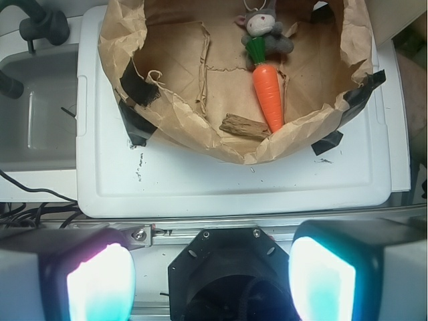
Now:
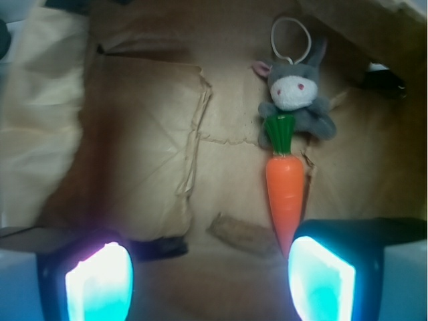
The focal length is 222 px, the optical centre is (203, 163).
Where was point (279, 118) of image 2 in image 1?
[253, 39]
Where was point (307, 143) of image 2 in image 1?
[279, 62]
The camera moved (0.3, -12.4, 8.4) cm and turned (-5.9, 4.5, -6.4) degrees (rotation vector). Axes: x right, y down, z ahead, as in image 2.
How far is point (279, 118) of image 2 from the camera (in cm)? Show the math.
Match in image 1: (253, 39)
Lens distortion: small
Corrected for the turn = (253, 39) rotated by (5.9, -4.5, 6.4) degrees = (253, 16)
Disparity in y = 16 - 118 = -102 px
Pixels from centre = 16 - 163 = -147 px
Depth = (focal length * move down - pixels from centre * move ahead) / disparity = (222 * (-12.4) - (-147) * 8.4) / (-102) = (-2752.8 - (-1234.8)) / (-102) = -1518 / (-102) = 14.9 cm
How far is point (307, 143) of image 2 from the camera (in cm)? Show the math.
Match in image 1: (279, 62)
Lens distortion: small
Corrected for the turn = (279, 62) rotated by (5.9, -4.5, 6.4) degrees = (276, 45)
Disparity in y = 45 - 143 = -98 px
Pixels from centre = 45 - 163 = -118 px
Depth = (focal length * move down - pixels from centre * move ahead) / disparity = (222 * (-12.4) - (-118) * 8.4) / (-98) = (-2752.8 - (-991.2)) / (-98) = -1761.6 / (-98) = 18.0 cm
